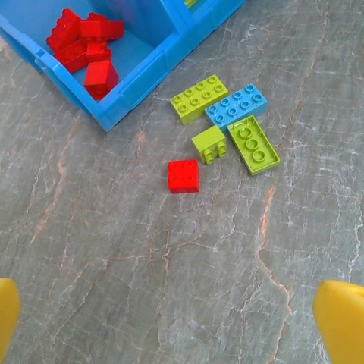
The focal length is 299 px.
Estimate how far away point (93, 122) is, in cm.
40.5
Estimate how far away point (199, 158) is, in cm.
34.6
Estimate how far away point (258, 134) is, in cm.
33.1
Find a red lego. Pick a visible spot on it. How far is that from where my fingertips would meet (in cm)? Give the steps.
Where the fingertips would meet: pixel (165, 293), depth ≈ 9.4 cm
Red lego: pixel (183, 175), depth ≈ 32.1 cm
Ahead = object depth - fingertip depth = 32.1 - 9.4 = 22.7 cm
Right of the fingertips ≈ 2.3 cm
Down from the fingertips ≈ -4.2 cm
Straight-line distance = sqrt(ahead^2 + right^2 + down^2) = sqrt(22.7^2 + 2.3^2 + (-4.2)^2) = 23.2 cm
